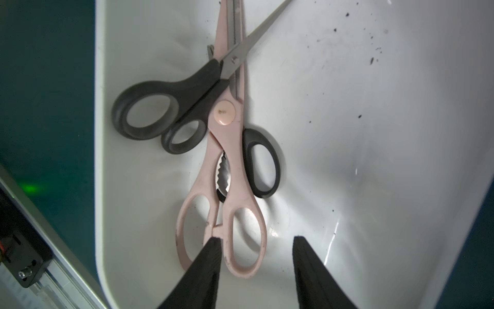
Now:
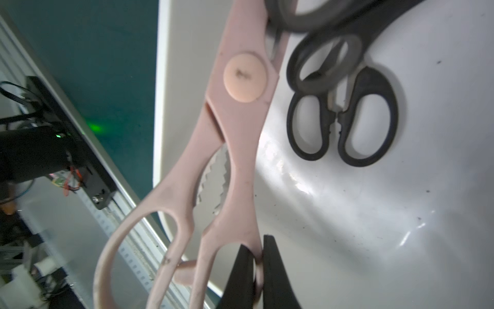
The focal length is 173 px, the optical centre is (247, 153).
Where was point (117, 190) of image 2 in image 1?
[54, 258]
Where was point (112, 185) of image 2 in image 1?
[47, 252]
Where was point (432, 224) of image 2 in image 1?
[340, 234]
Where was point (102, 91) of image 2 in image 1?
[43, 150]
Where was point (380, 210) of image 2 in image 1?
[307, 231]
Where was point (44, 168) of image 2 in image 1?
out of view
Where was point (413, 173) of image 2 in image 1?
[321, 197]
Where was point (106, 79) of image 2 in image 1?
[49, 139]
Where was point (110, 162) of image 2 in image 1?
[46, 226]
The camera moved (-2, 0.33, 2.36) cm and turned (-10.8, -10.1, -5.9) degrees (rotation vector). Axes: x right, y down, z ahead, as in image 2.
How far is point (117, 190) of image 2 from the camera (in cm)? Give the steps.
Match in image 1: (54, 258)
Lens distortion: small, but non-square pixels can throw off triangulation
Estimated depth ≈ 23.9 cm
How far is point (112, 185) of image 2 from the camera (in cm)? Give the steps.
Match in image 1: (47, 252)
Lens distortion: small, but non-square pixels can throw off triangulation
Estimated depth ≈ 23.6 cm
